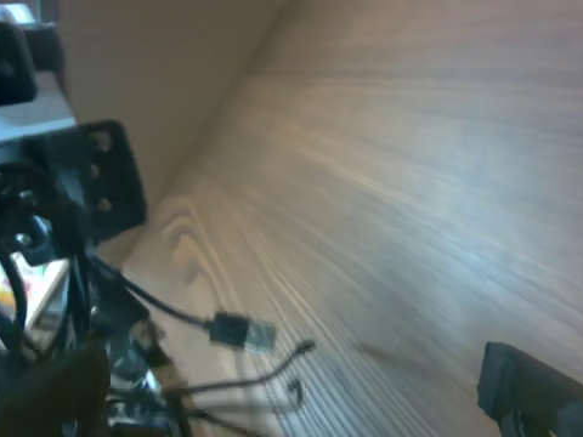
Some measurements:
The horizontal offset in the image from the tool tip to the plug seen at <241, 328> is one inch to the left.
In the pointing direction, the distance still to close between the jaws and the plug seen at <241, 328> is three inches.
